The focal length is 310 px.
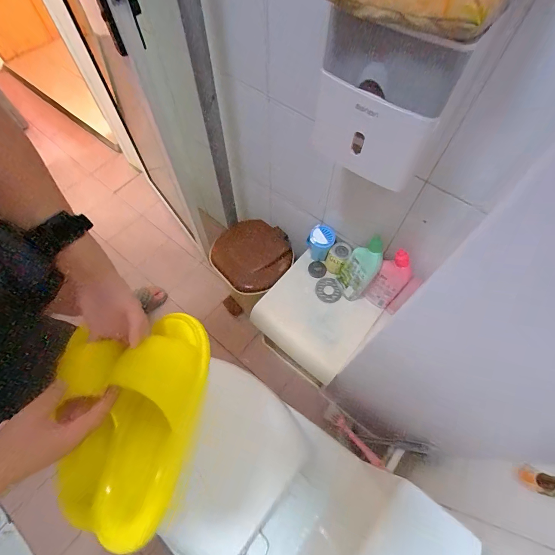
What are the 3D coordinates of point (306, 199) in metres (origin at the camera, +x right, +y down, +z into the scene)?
(0.081, -0.222, 0.894)

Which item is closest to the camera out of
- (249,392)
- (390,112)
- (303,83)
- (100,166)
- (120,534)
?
(120,534)

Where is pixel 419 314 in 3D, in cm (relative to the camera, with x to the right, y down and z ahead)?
(37.1, 9.7, 82.4)

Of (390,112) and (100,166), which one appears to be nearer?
(390,112)

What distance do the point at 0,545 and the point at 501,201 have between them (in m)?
1.59

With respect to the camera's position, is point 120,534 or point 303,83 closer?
point 120,534

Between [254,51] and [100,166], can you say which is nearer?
[254,51]

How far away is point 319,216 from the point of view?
2.964 ft

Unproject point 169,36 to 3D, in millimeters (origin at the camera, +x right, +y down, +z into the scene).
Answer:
(-214, -479, 625)

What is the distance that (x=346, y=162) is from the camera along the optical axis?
0.67 m

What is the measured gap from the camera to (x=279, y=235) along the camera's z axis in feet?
3.47

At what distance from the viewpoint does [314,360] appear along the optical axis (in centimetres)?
85.8

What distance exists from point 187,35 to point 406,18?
18.54 inches

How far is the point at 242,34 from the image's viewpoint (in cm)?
64.7

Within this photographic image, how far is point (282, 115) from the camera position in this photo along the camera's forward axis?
0.72 metres

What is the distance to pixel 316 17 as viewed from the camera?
407 millimetres

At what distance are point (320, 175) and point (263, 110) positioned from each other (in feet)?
0.67

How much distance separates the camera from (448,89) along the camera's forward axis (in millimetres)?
373

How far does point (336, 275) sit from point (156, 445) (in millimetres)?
679

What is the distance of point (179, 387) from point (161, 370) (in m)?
0.03

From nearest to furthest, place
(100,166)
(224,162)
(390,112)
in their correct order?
(390,112) → (224,162) → (100,166)

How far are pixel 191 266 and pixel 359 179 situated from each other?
2.823 feet

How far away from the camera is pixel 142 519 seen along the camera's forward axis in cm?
34.0
